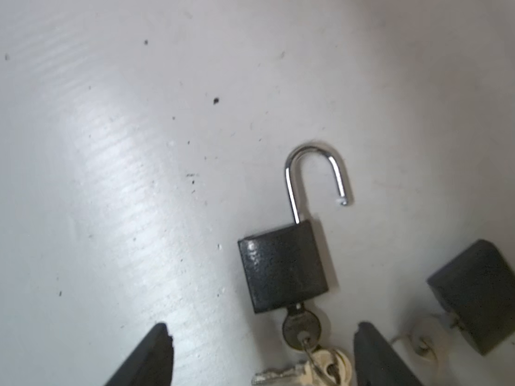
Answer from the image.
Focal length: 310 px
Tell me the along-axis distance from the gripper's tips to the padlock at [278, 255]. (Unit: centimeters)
3.5 cm
